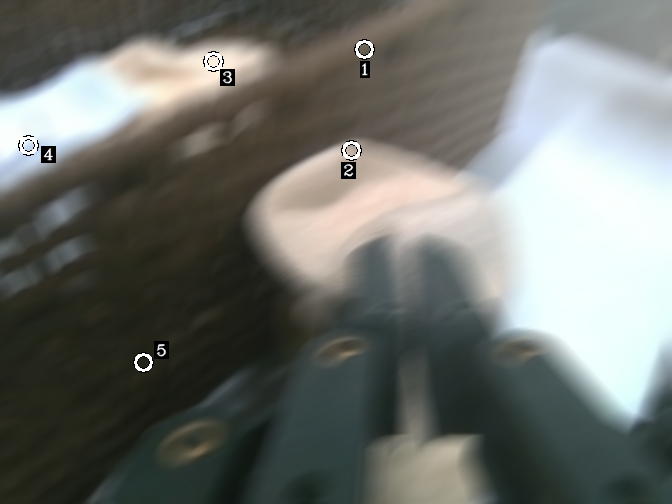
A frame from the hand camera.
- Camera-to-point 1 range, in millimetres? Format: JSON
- {"value_mm": 139}
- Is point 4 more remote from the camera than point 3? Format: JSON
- {"value": false}
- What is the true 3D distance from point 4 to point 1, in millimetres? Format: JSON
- {"value_mm": 207}
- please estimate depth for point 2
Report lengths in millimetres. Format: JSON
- {"value_mm": 138}
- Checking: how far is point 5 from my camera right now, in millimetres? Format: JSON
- {"value_mm": 138}
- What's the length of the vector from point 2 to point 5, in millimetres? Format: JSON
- {"value_mm": 89}
